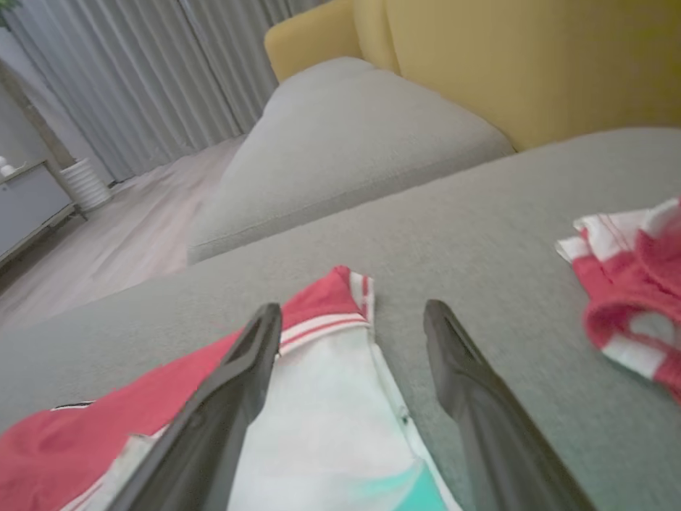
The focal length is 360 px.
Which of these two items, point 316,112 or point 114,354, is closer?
point 114,354

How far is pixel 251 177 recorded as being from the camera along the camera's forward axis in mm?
667

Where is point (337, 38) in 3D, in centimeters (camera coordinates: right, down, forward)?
(-1.9, -137.4, 237.3)

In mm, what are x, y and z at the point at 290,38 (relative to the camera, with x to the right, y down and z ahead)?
(-323, -1399, 2412)

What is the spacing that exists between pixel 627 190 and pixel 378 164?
13.58 inches

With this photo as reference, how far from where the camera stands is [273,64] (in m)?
2.526

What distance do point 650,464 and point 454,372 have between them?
0.334 ft

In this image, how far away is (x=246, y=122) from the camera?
3.498m

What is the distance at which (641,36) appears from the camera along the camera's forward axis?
39.9 cm

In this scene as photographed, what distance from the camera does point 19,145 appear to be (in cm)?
271.7

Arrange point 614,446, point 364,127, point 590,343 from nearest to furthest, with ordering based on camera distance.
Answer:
point 614,446 → point 590,343 → point 364,127

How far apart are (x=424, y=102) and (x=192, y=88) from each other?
3245mm

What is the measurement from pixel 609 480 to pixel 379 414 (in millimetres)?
86

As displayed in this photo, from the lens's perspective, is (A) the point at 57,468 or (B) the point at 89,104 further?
(B) the point at 89,104

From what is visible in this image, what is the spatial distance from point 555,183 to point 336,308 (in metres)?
0.212

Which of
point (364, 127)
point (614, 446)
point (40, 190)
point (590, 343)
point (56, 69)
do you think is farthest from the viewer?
point (56, 69)

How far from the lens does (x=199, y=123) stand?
137.18 inches

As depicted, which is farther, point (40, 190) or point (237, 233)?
point (40, 190)

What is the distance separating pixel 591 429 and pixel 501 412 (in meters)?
0.097

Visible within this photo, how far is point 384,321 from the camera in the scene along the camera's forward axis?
20.9 cm

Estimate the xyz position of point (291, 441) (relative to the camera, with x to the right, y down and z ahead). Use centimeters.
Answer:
(-2.1, 8.1, 14.9)

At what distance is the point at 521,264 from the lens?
213mm

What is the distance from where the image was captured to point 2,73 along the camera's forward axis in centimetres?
261.5
